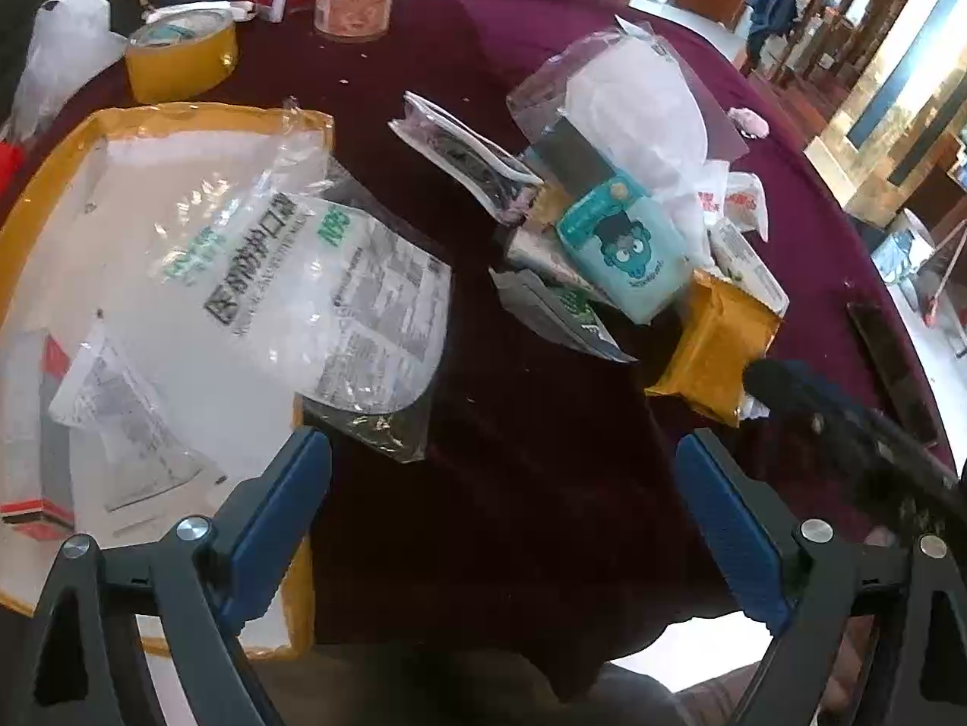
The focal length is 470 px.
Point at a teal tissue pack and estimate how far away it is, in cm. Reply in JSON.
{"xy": [625, 248], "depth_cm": 25.9}
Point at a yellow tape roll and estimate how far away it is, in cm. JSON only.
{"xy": [181, 54], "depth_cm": 27.6}
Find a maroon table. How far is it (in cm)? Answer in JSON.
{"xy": [526, 461], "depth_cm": 21.1}
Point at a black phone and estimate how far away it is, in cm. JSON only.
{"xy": [883, 354], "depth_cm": 34.0}
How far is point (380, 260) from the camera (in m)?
0.219
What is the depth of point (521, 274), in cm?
25.9
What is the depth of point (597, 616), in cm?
17.3
